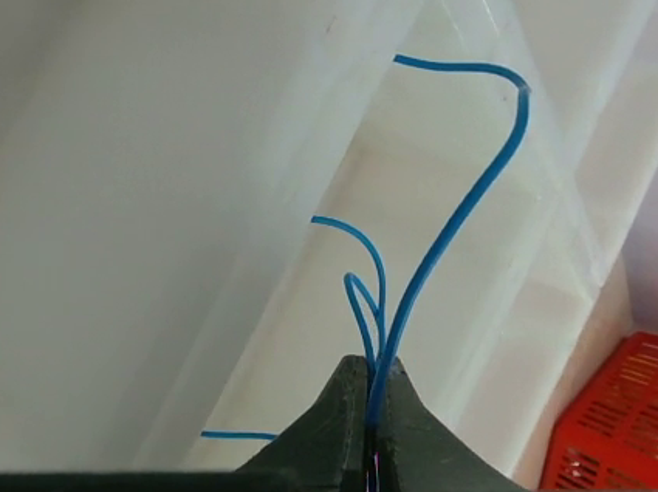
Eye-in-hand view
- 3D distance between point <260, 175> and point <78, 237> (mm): 71
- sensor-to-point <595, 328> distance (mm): 647
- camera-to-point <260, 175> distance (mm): 110
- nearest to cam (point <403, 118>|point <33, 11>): point <33, 11>
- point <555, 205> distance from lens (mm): 218
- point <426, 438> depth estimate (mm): 89
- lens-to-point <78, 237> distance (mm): 157
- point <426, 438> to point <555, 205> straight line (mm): 152
